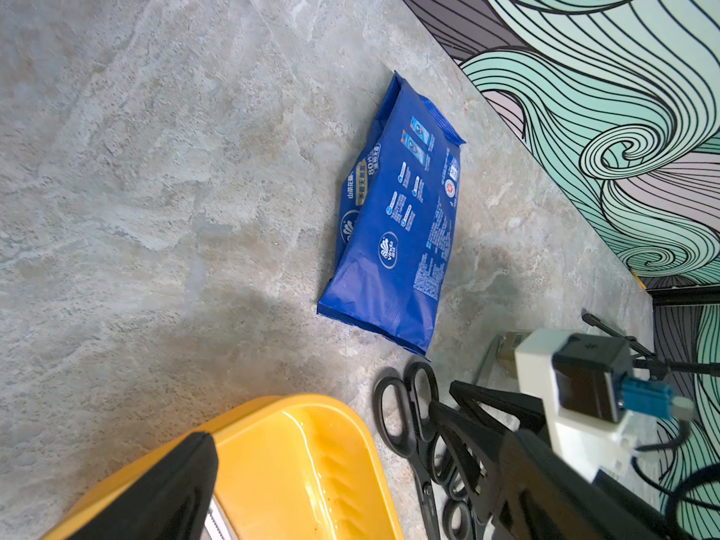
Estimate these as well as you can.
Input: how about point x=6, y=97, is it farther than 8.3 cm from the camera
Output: yes
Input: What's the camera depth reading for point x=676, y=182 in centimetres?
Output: It's roughly 49.3 cm from the lens.
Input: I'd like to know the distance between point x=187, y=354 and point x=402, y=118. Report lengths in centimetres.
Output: Just about 23.5 cm.
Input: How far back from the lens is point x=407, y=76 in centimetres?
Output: Depth: 33.0 cm.
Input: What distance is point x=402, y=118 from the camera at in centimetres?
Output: I'd say 26.2 cm.
